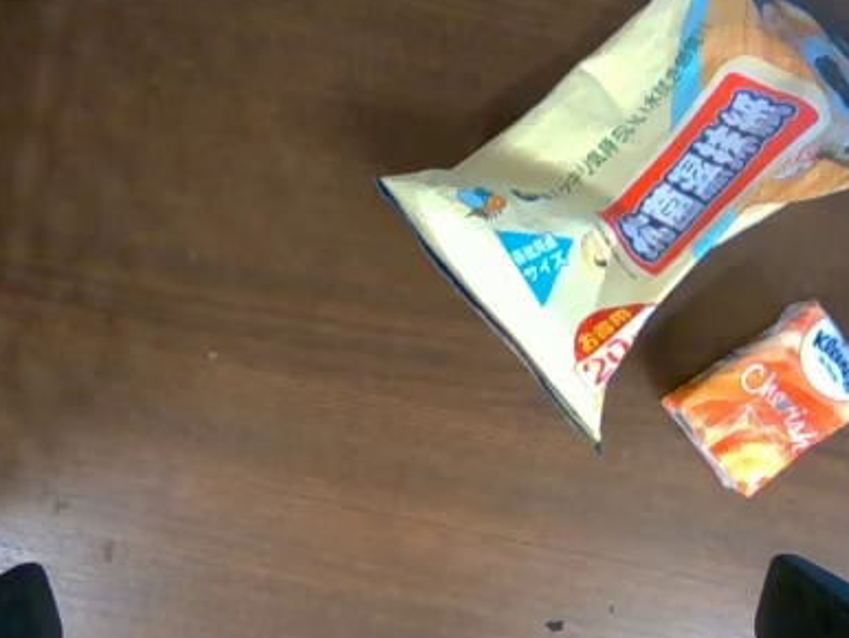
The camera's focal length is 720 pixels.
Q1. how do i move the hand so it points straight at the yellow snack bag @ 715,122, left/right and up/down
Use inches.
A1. right 4.7 in, up 1.1 in

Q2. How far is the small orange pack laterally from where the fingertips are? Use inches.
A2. right 6.2 in

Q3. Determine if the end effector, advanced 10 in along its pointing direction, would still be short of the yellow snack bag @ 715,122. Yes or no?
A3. no

